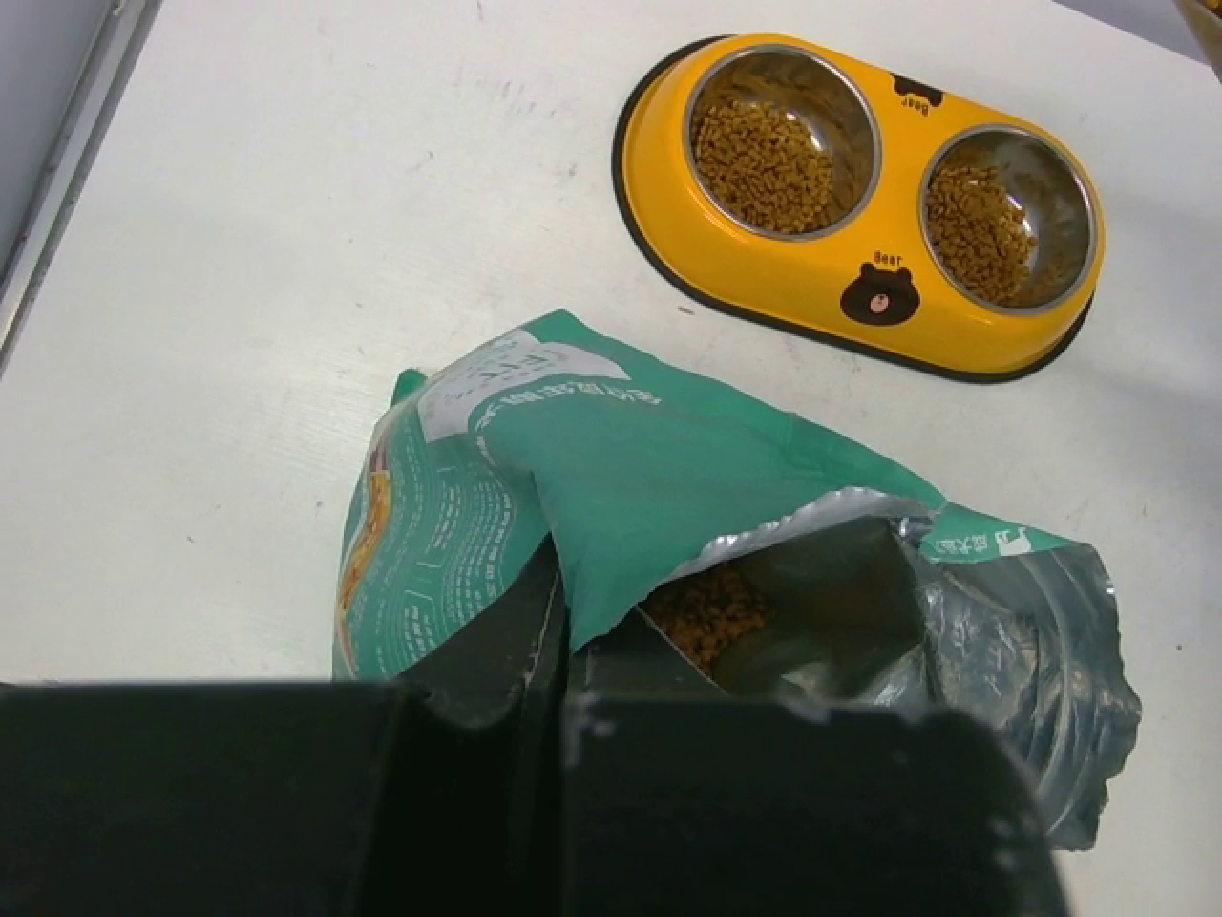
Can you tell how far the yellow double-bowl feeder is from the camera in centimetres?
The camera is 50.0 cm from the yellow double-bowl feeder.
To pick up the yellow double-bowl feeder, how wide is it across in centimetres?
Looks like 18.8 cm.
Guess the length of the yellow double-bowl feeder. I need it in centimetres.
Estimated 35.3 cm.
